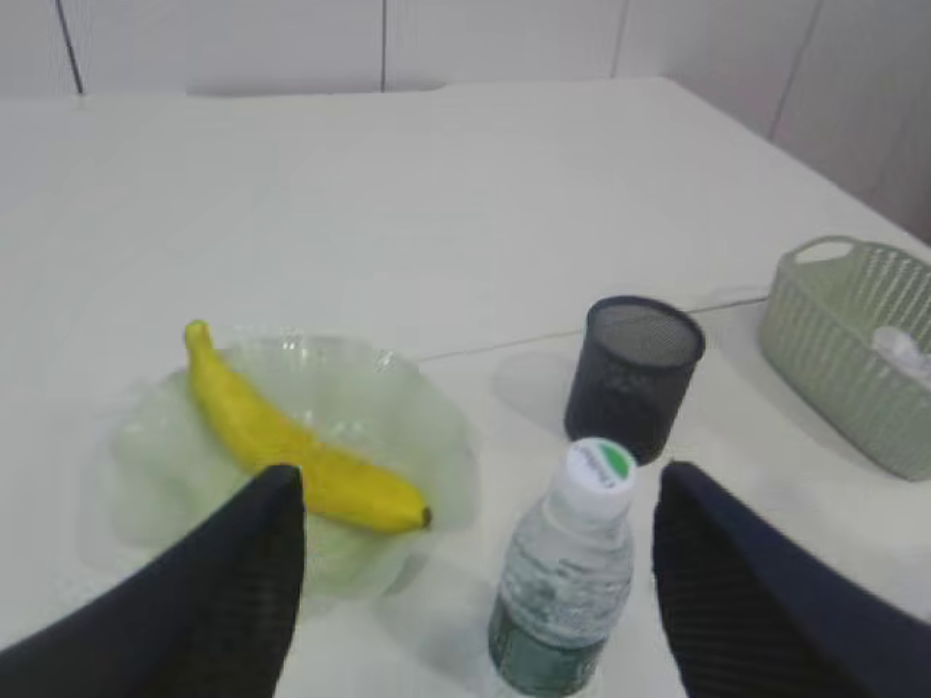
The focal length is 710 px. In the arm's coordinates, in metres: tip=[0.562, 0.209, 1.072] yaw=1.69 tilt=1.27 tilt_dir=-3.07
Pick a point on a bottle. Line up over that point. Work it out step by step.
Bottle: pixel (568, 575)
Spot straight below the gripper: below the picture
Offset right in the picture ≈ 0.065 m
Offset up in the picture ≈ 0.101 m
Picture right, in the arm's axes = (cos(yaw), sin(yaw)) = (cos(1.69), sin(1.69)) = (-0.119, 0.993)
Picture up, in the arm's axes = (-sin(yaw), cos(yaw)) = (-0.993, -0.119)
Move = offset right · picture right + offset up · picture up = 0.065 · (-0.119, 0.993) + 0.101 · (-0.993, -0.119) = (-0.108, 0.053) m
Goal = tip + move = (0.562, 0.209) + (-0.108, 0.053) = (0.454, 0.262) m
Length of the move = √((-0.108)² + 0.053²) = 0.120 m
Lined up to begin with (within 0.02 m)? 0.120 ≥ 0.02, so no
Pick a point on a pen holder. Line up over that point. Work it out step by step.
Pen holder: pixel (633, 371)
Spot straight below the gripper: below the picture
Offset right in the picture ≈ 0.137 m
Offset up in the picture ≈ 0.281 m
Picture right, in the arm's axes = (cos(yaw), sin(yaw)) = (cos(1.69), sin(1.69)) = (-0.119, 0.993)
Picture up, in the arm's axes = (-sin(yaw), cos(yaw)) = (-0.993, -0.119)
Move = offset right · picture right + offset up · picture up = 0.137 · (-0.119, 0.993) + 0.281 · (-0.993, -0.119) = (-0.295, 0.103) m
Goal = tip + move = (0.562, 0.209) + (-0.295, 0.103) = (0.267, 0.312) m
Length of the move = √((-0.295)² + 0.103²) = 0.312 m
Lined up to begin with (within 0.02 m)? 0.312 ≥ 0.02, so no
